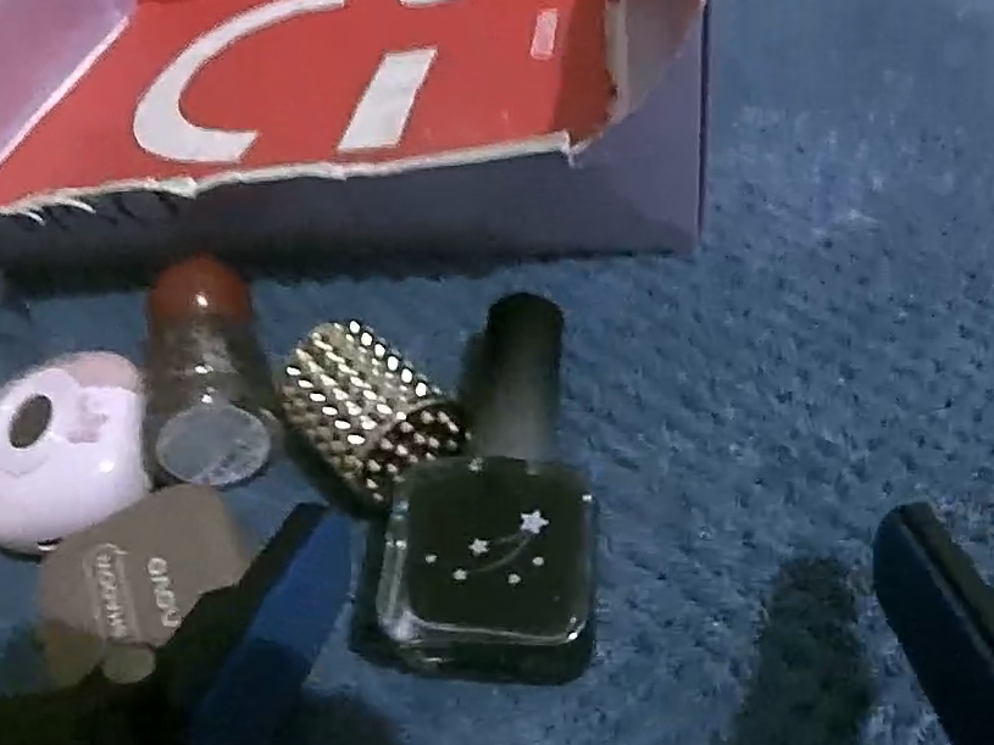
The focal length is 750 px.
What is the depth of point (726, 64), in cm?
24.9
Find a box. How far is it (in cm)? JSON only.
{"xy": [445, 39], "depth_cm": 26.4}
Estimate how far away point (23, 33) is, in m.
0.267
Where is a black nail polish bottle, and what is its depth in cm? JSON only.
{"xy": [493, 534], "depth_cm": 11.4}
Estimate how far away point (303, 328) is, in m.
0.171
